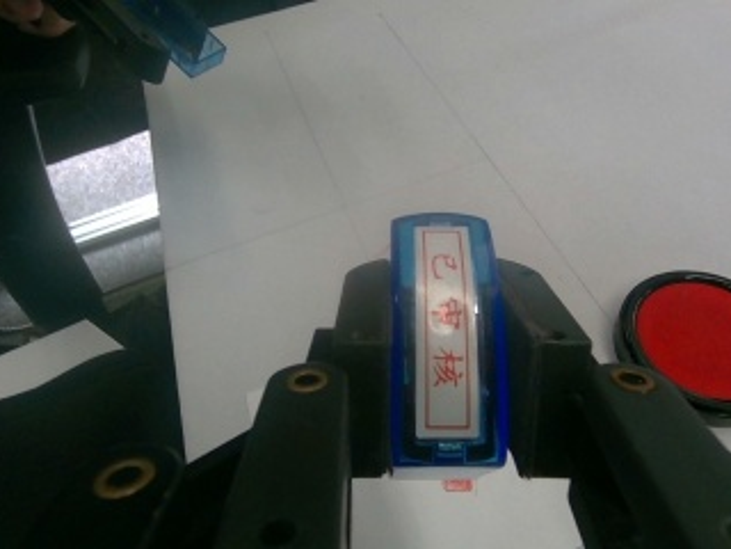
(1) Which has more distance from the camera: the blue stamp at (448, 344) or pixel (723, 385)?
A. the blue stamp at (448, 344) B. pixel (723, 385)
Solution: B.
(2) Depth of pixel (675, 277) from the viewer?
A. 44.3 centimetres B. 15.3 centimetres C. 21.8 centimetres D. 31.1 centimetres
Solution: C.
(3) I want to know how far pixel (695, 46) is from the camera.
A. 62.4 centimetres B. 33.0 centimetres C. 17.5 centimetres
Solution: B.
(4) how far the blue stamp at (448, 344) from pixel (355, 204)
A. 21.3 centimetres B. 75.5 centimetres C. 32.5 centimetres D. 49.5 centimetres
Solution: A.
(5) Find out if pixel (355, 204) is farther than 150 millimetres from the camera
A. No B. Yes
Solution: B.
